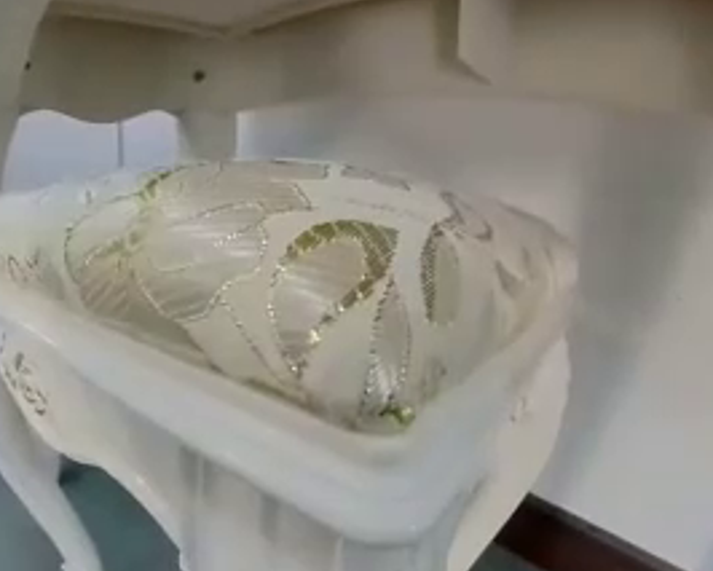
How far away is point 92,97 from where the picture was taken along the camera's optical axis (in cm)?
48.0

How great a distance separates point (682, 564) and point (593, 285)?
336mm

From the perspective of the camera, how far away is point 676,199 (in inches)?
13.84

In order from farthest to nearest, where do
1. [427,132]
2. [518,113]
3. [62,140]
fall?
[62,140], [427,132], [518,113]

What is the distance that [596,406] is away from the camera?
398 mm

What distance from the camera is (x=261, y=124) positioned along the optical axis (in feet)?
2.117

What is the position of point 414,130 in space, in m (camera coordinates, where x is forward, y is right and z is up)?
(0.509, 0.069, 0.189)

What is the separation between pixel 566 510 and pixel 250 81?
0.673m

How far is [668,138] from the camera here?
352 mm

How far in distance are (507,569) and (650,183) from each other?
1.552 feet

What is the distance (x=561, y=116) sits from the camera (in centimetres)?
41.2

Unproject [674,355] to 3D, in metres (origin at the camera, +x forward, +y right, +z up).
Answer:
(0.352, 0.318, -0.048)

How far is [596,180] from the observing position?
39.8 cm

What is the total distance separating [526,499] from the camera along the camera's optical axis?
43.8 cm

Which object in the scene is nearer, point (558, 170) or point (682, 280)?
point (682, 280)

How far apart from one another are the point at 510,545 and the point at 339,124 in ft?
1.996

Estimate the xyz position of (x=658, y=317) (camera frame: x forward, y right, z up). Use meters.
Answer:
(0.364, 0.299, -0.013)

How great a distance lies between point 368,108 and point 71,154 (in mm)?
840

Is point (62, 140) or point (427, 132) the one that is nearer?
point (427, 132)

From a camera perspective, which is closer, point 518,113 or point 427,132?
point 518,113

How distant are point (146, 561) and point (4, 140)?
0.534 meters

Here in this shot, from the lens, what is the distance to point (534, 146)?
431 millimetres

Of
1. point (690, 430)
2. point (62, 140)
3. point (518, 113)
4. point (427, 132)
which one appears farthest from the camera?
point (62, 140)
